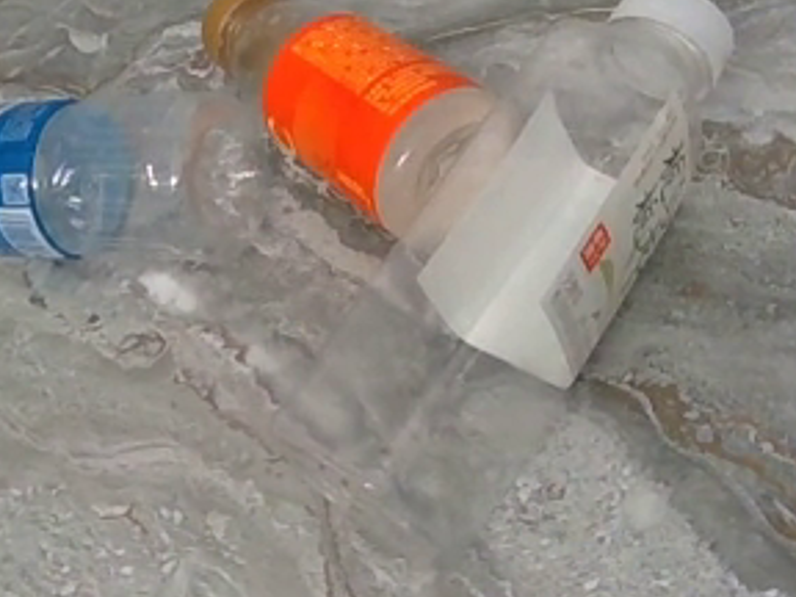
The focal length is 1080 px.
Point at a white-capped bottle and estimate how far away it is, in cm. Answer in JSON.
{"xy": [64, 181], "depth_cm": 40.2}
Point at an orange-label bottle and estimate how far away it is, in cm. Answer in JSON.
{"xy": [346, 84], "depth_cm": 37.0}
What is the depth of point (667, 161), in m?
0.33
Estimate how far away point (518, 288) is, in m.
0.30
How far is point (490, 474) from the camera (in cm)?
33.3
